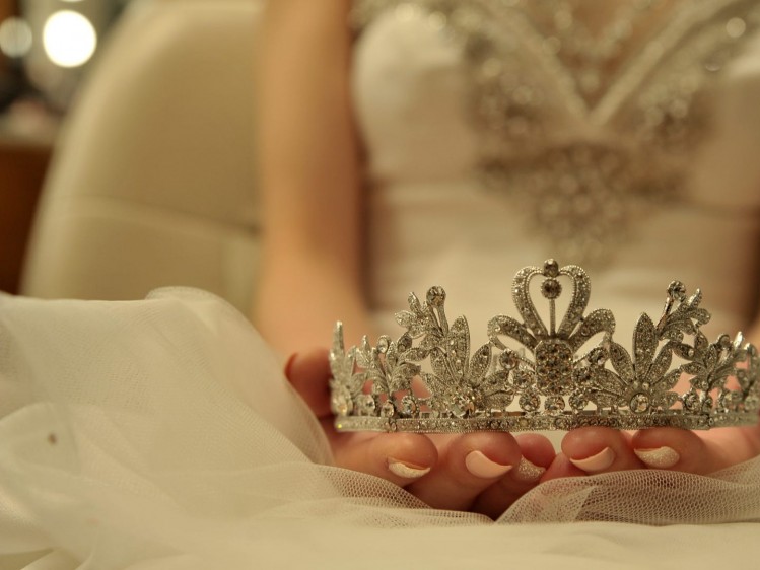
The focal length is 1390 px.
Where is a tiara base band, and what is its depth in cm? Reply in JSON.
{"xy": [542, 423], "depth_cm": 47.7}
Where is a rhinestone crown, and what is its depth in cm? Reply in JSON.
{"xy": [549, 369], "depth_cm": 47.9}
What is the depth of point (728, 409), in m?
0.498
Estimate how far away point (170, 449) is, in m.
0.453
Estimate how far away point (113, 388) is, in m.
0.459
